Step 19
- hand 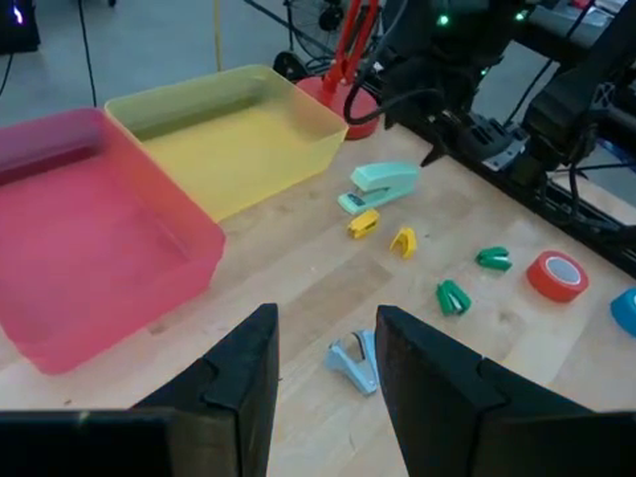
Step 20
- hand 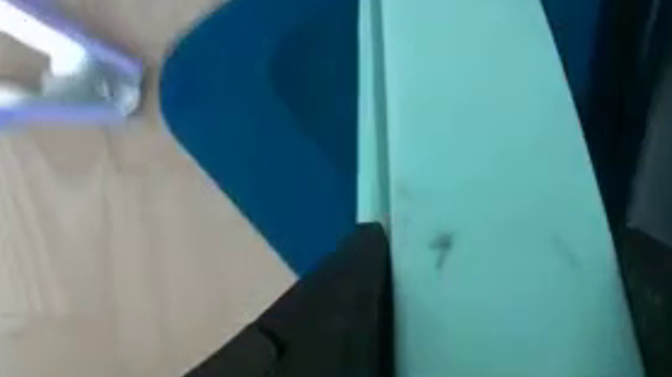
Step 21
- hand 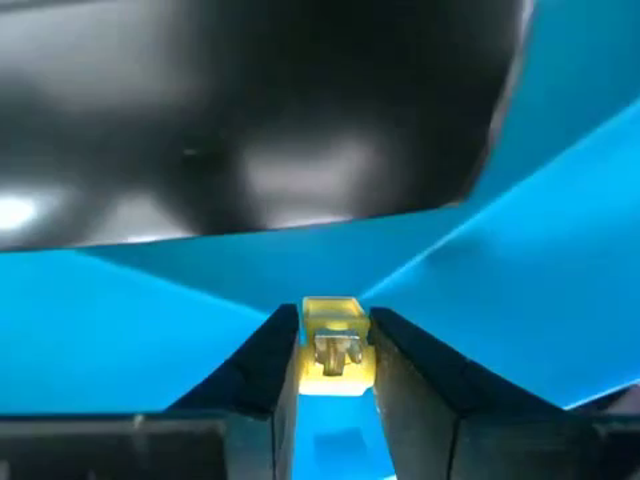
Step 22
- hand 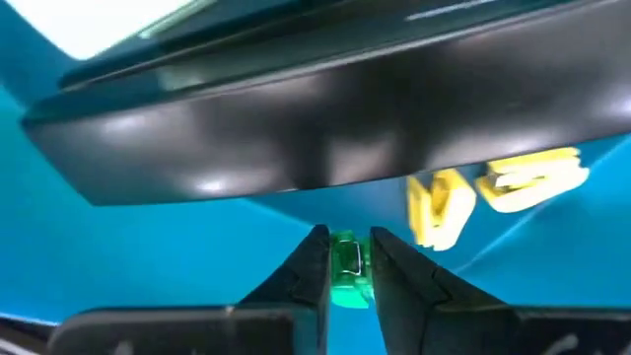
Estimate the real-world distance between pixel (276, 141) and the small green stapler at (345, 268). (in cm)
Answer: Looks like 5.1 cm.
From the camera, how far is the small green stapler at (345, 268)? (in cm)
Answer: Depth: 10.2 cm.
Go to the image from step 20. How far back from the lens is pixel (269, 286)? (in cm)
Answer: That's 28.1 cm.
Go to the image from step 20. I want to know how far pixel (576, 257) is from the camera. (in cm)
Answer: Depth: 9.3 cm.
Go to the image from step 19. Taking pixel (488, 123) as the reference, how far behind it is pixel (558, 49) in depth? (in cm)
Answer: 39.7 cm.
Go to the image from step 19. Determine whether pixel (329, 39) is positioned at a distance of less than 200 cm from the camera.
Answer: no
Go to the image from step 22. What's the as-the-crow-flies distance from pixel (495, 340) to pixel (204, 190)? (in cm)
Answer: About 7.1 cm, straight-line.
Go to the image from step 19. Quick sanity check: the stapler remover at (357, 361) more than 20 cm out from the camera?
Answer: yes
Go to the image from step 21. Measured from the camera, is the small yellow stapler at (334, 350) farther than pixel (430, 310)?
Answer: no
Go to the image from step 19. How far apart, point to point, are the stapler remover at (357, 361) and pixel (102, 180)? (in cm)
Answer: I'd say 35.0 cm.
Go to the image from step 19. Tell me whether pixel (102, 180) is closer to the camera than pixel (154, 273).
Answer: no
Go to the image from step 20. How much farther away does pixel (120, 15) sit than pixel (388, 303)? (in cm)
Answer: My estimate is 17.3 cm.
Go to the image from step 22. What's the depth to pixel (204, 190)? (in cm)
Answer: Maybe 8.5 cm.
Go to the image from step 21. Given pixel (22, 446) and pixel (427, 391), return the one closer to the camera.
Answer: Pixel (22, 446), by the look of it.
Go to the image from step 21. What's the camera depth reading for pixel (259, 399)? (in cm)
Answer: Roughly 6.1 cm from the viewpoint.
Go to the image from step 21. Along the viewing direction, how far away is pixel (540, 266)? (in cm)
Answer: Its depth is about 14.0 cm.
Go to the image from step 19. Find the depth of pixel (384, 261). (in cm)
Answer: Maybe 51.0 cm.
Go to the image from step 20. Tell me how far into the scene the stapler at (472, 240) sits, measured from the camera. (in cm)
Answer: Looks like 9.5 cm.
